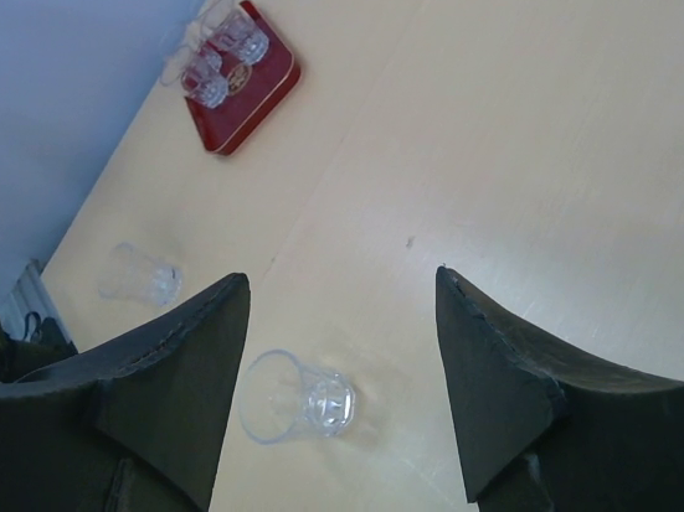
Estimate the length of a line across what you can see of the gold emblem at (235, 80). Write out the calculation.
Real size ≈ 4.2 cm
Endpoints: (228, 88), (249, 67)
Apparent size = √((249 - 228)² + (88 - 67)²) = 30 px
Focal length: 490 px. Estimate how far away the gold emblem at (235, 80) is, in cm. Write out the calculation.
Distance from the camera = focal length · real size / apparent size = 490 · 4.2 / 30 = 68.6 cm
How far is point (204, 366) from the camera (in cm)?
10.5
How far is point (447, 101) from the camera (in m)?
0.445
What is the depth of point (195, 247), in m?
0.592
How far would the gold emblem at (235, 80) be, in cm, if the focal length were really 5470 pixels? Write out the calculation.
Distance from the camera = focal length · real size / apparent size = 5470 · 4.2 / 30 = 765.8 cm
